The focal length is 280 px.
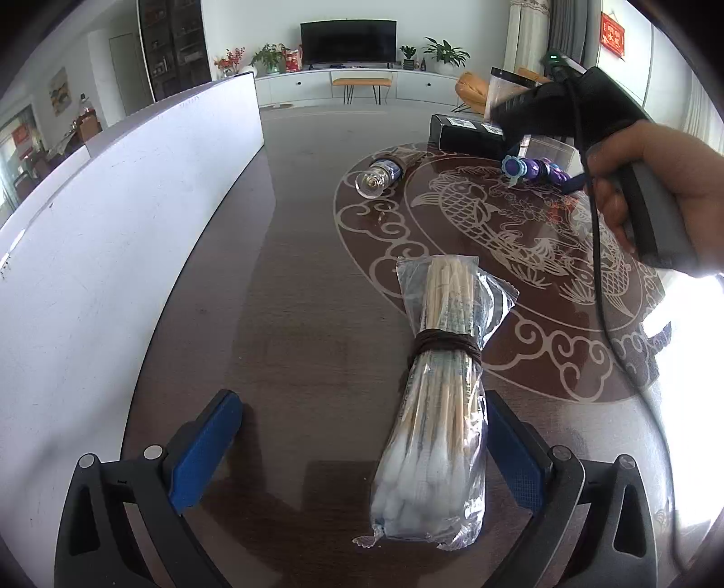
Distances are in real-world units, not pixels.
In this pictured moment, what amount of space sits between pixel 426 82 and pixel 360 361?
284.3 centimetres

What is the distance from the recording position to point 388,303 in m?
0.148

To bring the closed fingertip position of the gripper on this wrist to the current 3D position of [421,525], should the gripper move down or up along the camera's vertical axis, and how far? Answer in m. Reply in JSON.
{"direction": "down", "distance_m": 0.027}

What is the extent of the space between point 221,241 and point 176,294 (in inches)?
2.06

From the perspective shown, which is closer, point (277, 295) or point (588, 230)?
point (277, 295)

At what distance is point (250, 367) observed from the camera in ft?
0.418

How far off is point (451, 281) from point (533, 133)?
165 mm

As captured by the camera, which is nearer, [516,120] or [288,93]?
[516,120]

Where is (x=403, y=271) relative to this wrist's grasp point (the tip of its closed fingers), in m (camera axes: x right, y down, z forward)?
(0.028, -0.059, 0.024)

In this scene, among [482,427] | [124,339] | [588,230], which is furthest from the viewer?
[588,230]

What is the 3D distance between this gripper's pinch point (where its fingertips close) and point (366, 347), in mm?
20

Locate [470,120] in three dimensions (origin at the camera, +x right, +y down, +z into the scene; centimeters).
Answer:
(14.5, -24.3, 26.7)

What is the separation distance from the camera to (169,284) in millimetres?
152

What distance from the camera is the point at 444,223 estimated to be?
0.620 ft

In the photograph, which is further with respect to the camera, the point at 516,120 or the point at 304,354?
the point at 516,120

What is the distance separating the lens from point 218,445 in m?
0.086

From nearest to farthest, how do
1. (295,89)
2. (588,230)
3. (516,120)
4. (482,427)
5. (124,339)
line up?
(482,427) < (124,339) < (516,120) < (588,230) < (295,89)

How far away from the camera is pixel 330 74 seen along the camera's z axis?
1850 millimetres

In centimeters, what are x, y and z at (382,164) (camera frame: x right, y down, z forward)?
(2.2, -11.6, 19.5)

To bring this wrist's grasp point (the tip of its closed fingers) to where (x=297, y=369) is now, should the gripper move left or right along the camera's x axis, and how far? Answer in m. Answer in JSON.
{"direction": "left", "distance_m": 0.027}

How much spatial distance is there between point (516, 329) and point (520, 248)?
2.97 inches

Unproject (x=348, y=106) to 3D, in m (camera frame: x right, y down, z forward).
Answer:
(-0.012, -0.372, 0.400)

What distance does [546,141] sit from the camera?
37.2 centimetres

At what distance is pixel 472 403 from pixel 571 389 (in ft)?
0.273

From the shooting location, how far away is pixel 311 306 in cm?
14.8

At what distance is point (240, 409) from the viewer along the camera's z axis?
0.370 ft

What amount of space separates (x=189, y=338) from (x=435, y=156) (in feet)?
0.950
